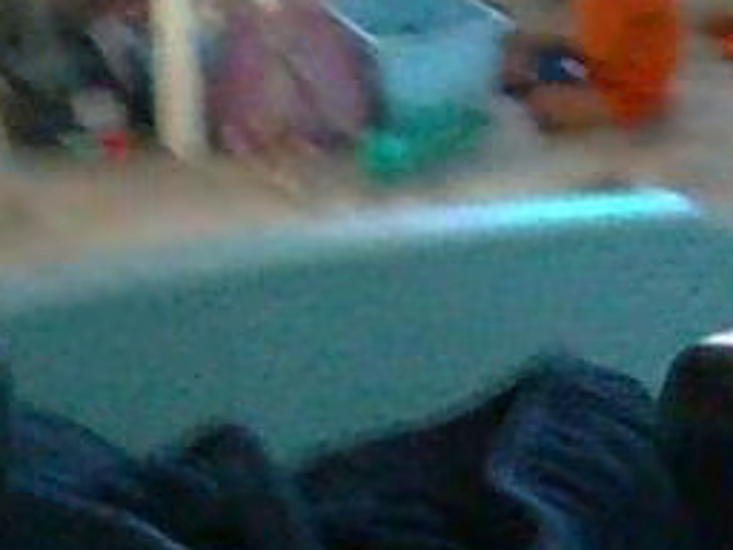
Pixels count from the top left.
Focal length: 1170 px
How far into the scene is the surface at (x=519, y=402), counting from the camera? -> 239 mm.
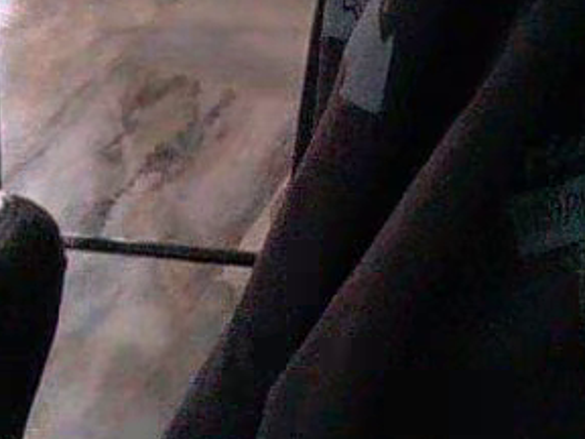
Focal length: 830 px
How far into the scene is the surface at (x=165, y=342), counting from the camera? -> 815 mm.
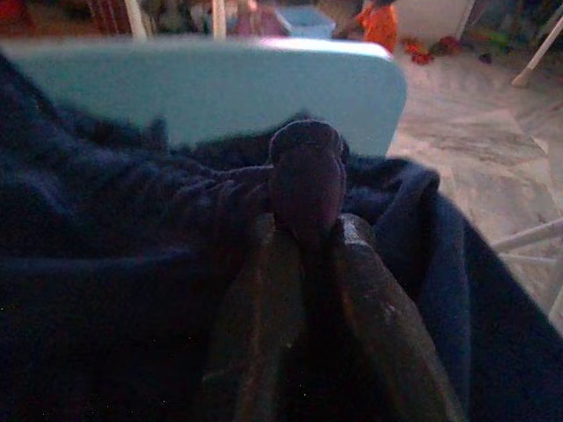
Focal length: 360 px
How far into the scene is the surface at (x=338, y=261), counting from the camera? -> 70 mm.
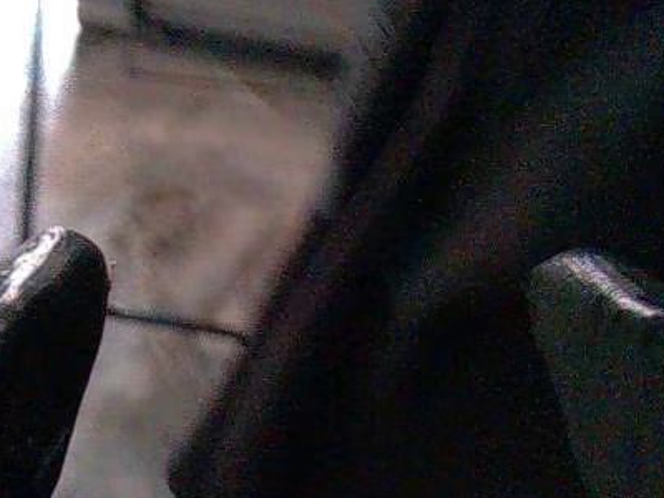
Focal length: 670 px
How far into the scene is the surface at (x=176, y=209), counting from the camera? -> 1057 mm.
